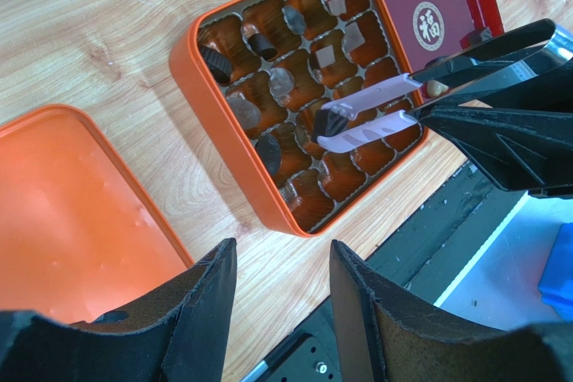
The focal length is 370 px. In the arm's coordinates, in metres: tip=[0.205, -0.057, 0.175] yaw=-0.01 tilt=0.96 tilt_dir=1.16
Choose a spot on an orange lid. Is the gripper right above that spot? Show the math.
Orange lid: pixel (30, 228)
Spot straight below the gripper: (182, 223)
Offset right in the picture ≈ -0.103 m
Offset up in the picture ≈ 0.000 m
Picture right, in the arm's axes = (cos(yaw), sin(yaw)) = (cos(-0.01), sin(-0.01)) = (1.000, -0.010)
Picture up, in the arm's axes = (-sin(yaw), cos(yaw)) = (0.010, 1.000)
Move = offset right · picture right + offset up · picture up = -0.103 · (1.000, -0.010) + 0.000 · (0.010, 1.000) = (-0.103, 0.001) m
Goal = tip + move = (0.205, -0.057) + (-0.103, 0.001) = (0.102, -0.056) m
Length of the move = √((-0.103)² + 0.001²) = 0.103 m
Lined up (within 0.02 m)? 0.103 ≥ 0.02, so no
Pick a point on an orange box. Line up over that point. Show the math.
Orange box: pixel (229, 126)
Spot straight below the gripper: (182, 223)
Offset right in the picture ≈ 0.021 m
Offset up in the picture ≈ 0.073 m
Picture right, in the arm's axes = (cos(yaw), sin(yaw)) = (cos(-0.01), sin(-0.01)) = (1.000, -0.010)
Picture up, in the arm's axes = (-sin(yaw), cos(yaw)) = (0.010, 1.000)
Move = offset right · picture right + offset up · picture up = 0.021 · (1.000, -0.010) + 0.073 · (0.010, 1.000) = (0.022, 0.073) m
Goal = tip + move = (0.205, -0.057) + (0.022, 0.073) = (0.227, 0.016) m
Length of the move = √(0.022² + 0.073²) = 0.076 m
Lined up before moving (within 0.02 m)? 0.076 ≥ 0.02, so no
